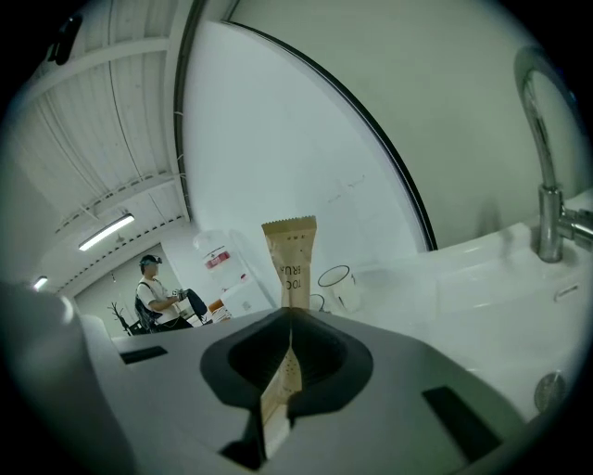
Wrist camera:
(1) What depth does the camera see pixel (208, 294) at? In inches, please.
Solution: 119
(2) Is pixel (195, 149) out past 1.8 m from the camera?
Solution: No.
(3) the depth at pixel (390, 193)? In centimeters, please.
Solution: 23
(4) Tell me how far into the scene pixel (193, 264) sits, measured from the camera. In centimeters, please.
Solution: 302
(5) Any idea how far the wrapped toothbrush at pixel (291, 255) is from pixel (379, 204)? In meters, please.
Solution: 0.24
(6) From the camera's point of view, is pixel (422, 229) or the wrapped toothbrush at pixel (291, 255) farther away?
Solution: pixel (422, 229)
